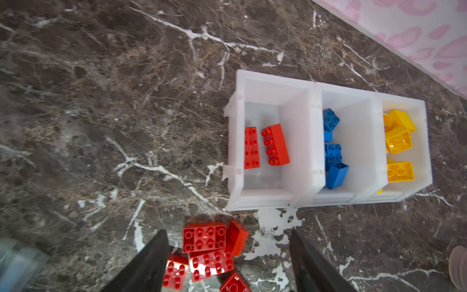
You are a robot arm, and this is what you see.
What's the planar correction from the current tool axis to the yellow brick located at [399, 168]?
right by 313 mm, then down by 81 mm
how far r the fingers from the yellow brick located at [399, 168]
372 mm
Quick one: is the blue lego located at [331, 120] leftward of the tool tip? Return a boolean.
false
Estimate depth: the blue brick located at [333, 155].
303 mm
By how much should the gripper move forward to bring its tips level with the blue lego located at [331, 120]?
239 mm
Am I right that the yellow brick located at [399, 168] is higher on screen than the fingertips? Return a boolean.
true
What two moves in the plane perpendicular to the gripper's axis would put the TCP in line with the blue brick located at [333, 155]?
right by 196 mm, then down by 65 mm
